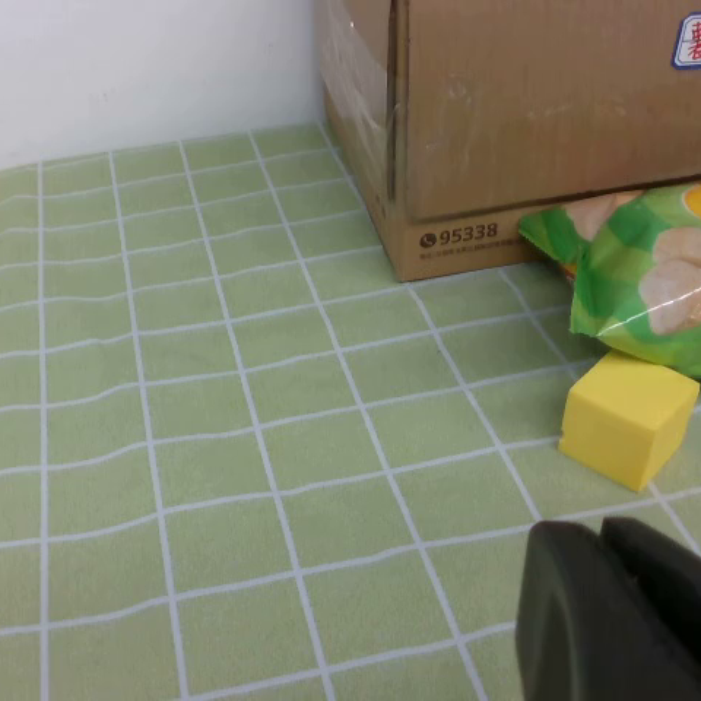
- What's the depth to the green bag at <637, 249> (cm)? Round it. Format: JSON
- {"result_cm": 35}
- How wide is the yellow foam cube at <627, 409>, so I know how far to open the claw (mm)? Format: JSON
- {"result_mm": 49}
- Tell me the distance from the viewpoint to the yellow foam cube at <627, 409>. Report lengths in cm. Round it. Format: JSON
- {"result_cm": 35}
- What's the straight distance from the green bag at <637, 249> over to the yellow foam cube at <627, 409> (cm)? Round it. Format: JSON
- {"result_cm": 6}
